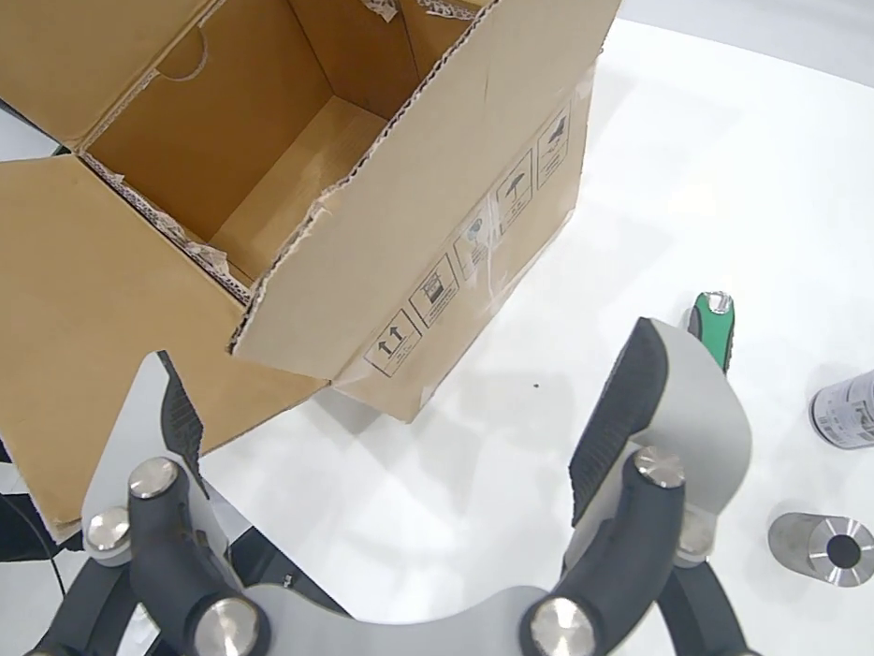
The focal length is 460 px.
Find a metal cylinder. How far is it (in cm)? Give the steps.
Pixel: (836, 550)
Edge pixels: (820, 579), (825, 516)
Span in the image = √((825 - 820)² + (579 - 516)²) = 63 px
Physical span ≈ 3.4 cm
Distance from the camera = focal length · physical span / span in the image = 460 · 3.4 / 63 = 24.8 cm
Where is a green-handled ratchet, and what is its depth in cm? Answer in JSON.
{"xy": [711, 316], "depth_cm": 31.3}
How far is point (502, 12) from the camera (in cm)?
13.1
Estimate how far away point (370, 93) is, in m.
0.450
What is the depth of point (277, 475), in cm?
38.0
